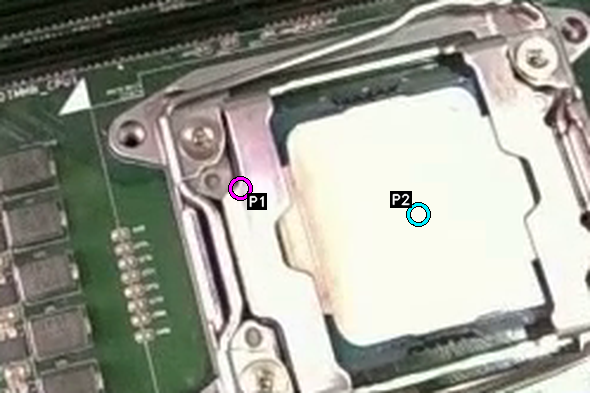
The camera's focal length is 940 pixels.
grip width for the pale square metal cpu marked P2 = 2.0 in
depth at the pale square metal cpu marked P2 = 6.9 in
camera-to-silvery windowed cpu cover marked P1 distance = 7.0 in
